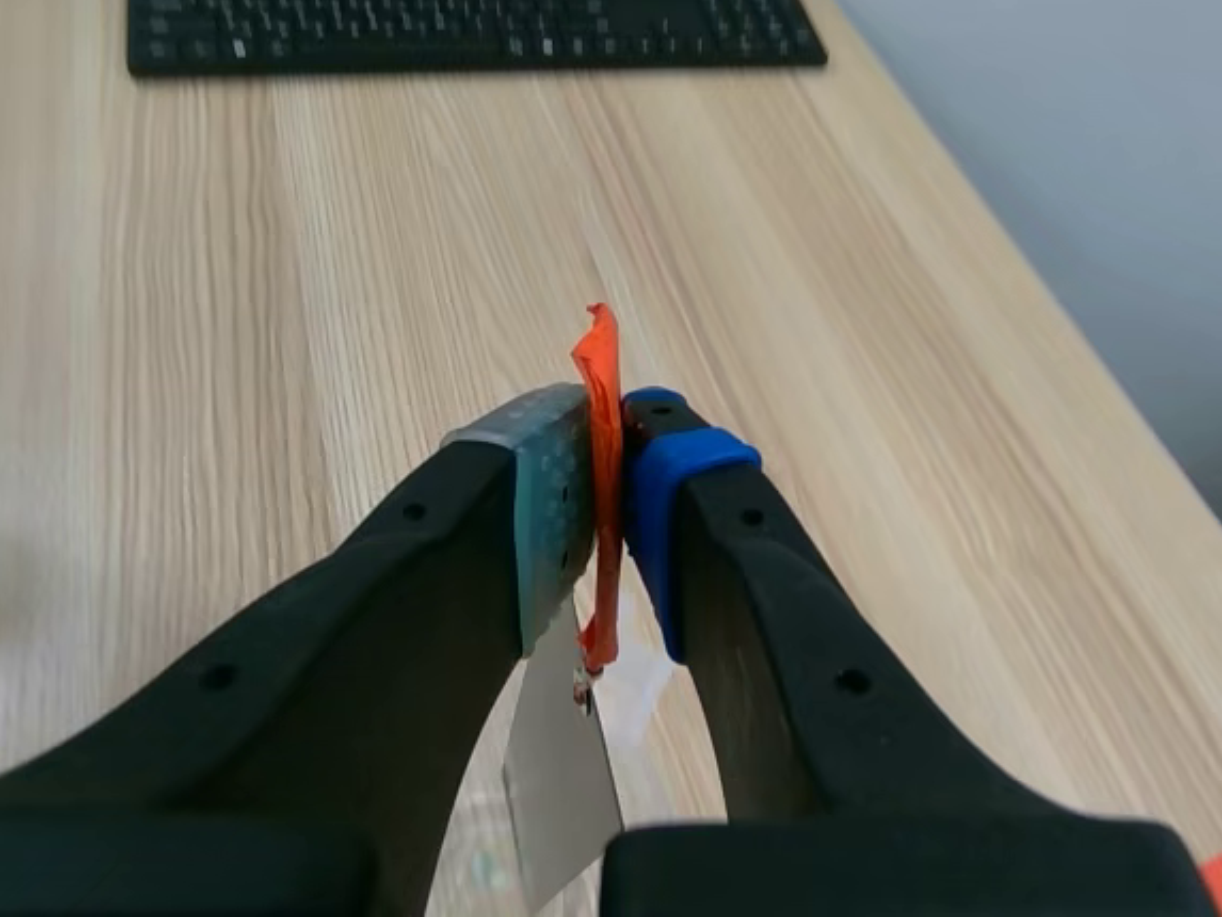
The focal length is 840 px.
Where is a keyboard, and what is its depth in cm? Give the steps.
Position in the image: (465, 5)
Endpoints: (129, 7), (802, 7)
Span in the image = 802 - 129 = 673 px
Real span ≈ 40.8 cm
Depth = focal length · real span / span in the image = 840 · 40.8 / 673 = 50.9 cm
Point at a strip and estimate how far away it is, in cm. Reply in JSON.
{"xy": [604, 470], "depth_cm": 12.3}
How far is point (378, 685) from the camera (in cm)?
7.4
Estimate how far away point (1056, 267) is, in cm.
74.9
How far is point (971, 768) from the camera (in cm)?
5.9
